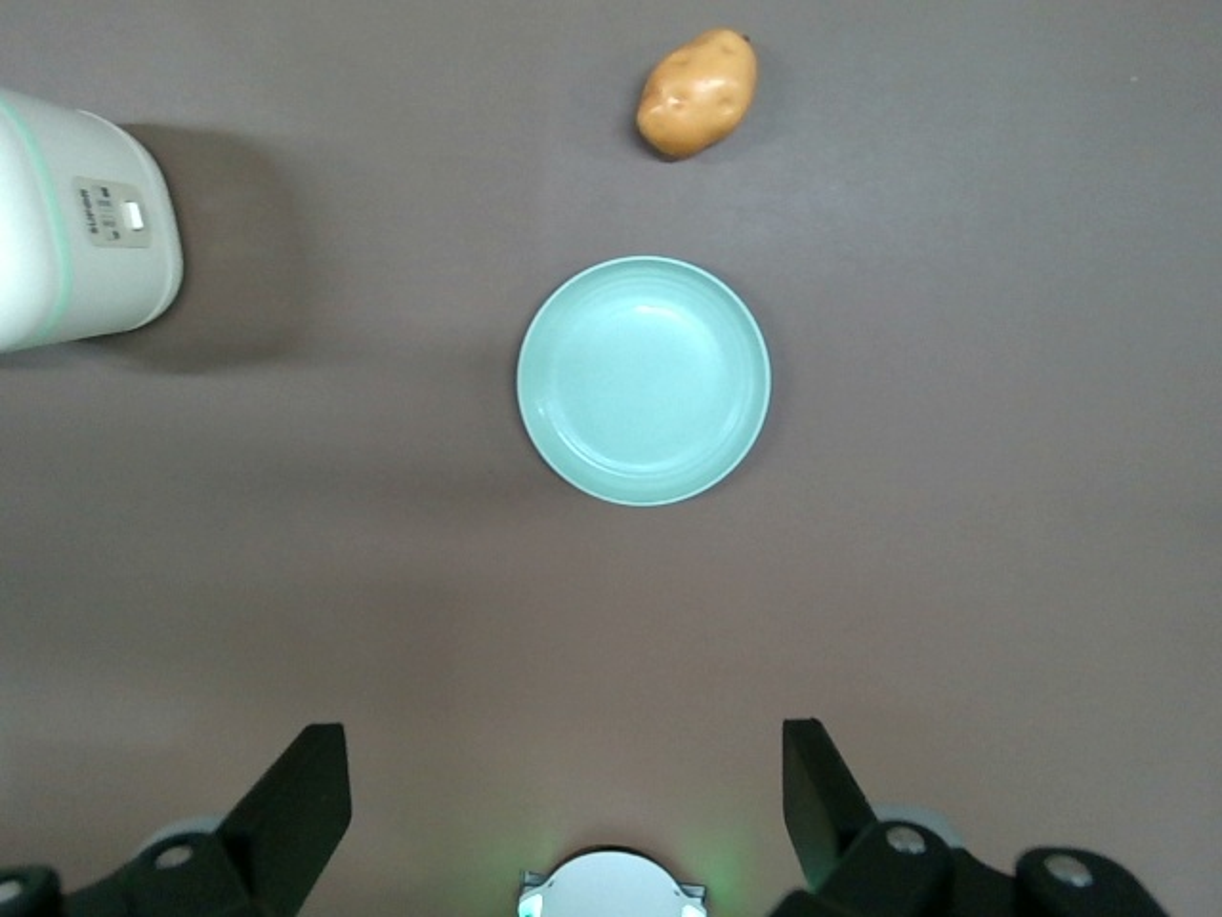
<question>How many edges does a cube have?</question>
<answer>Twelve edges</answer>
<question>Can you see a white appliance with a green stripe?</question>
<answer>Yes, you can.</answer>
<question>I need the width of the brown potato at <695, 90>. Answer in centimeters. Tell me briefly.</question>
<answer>Looks like 9.2 cm.</answer>
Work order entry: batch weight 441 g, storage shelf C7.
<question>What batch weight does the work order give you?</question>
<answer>The work order gives a batch weight of 441 g.</answer>
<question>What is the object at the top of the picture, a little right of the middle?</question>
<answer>It is a potato with smooth yellowish-brown skin.</answer>
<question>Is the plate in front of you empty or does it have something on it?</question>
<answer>Empty</answer>
